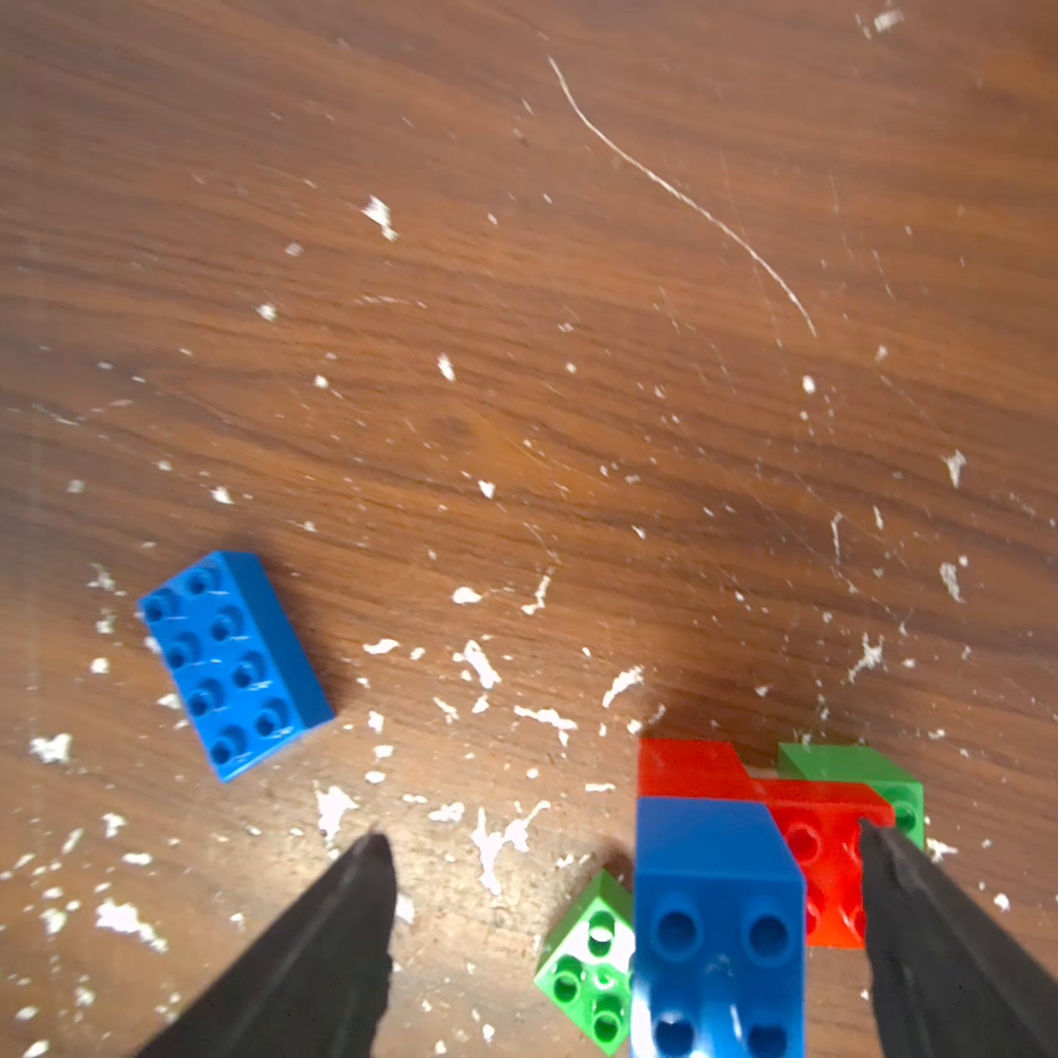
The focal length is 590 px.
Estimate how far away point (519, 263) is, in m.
0.22
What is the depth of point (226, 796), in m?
0.21
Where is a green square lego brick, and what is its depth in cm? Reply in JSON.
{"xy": [807, 762], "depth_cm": 18.4}
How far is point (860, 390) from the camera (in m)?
0.21
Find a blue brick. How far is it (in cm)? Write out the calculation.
Position in the image: (255, 703)
Edge pixels: (190, 568), (277, 749)
Span in pixels = √((277 − 190)² + (749 − 568)²) = 201 px
Actual span ≈ 6.3 cm
Distance = focal length × actual span ÷ span in pixels = 590 × 6.3 ÷ 201 = 18.5 cm
